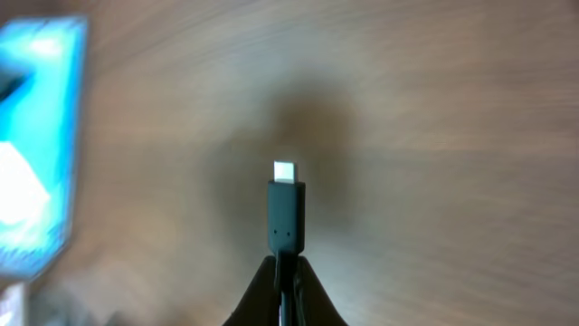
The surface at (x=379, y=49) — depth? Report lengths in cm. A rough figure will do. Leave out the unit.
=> 23
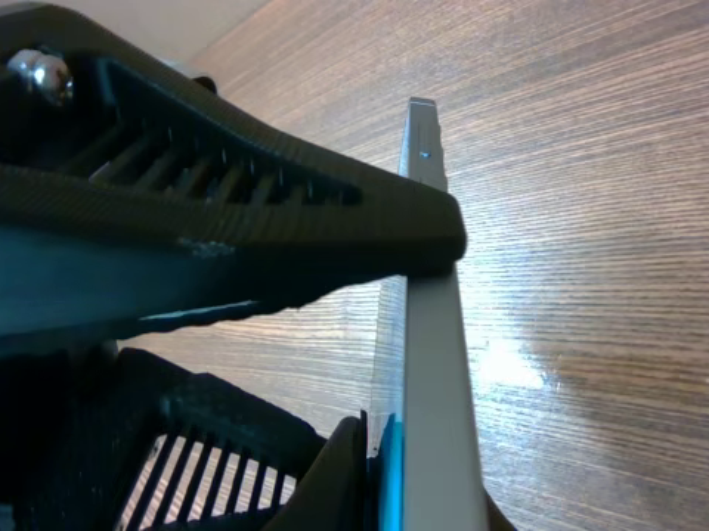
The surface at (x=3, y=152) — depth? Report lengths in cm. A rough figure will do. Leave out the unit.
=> 6
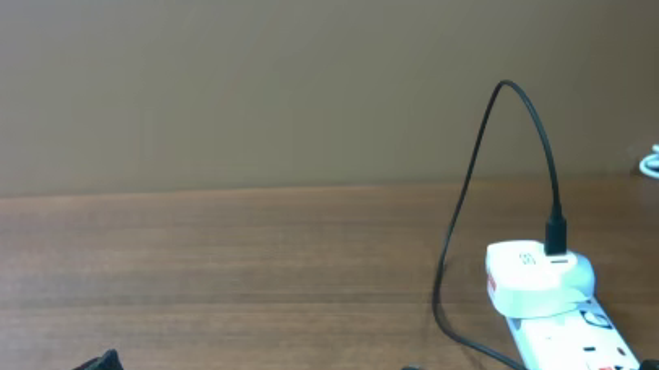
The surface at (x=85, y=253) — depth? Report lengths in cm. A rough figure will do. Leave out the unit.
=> 54
